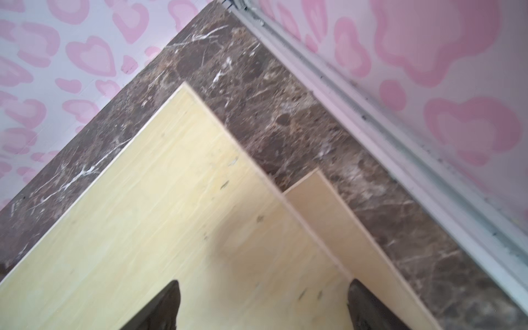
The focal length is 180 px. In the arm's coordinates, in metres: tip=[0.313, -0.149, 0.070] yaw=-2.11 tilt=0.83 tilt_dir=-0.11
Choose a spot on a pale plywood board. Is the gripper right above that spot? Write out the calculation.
Pale plywood board: at (312, 196)
Where the gripper would land: (297, 251)
Gap right in the picture ≈ 0.015 m
Gap up in the picture ≈ 0.043 m
Picture right, in the arm's axes = (cos(yaw), sin(yaw)) = (cos(-2.11), sin(-2.11)) = (-0.513, -0.858)
Picture up, in the arm's axes = (-sin(yaw), cos(yaw)) = (0.858, -0.513)
Move = gap right * picture right + gap up * picture up = 0.015 * (-0.513, -0.858) + 0.043 * (0.858, -0.513) = (0.029, -0.035) m
Goal = tip + move = (0.313, -0.149) + (0.029, -0.035) = (0.342, -0.184) m
Distance to move = sqrt(0.029^2 + (-0.035)^2) = 0.045 m
Lined up (within 0.02 m)? 0.045 >= 0.02, so no
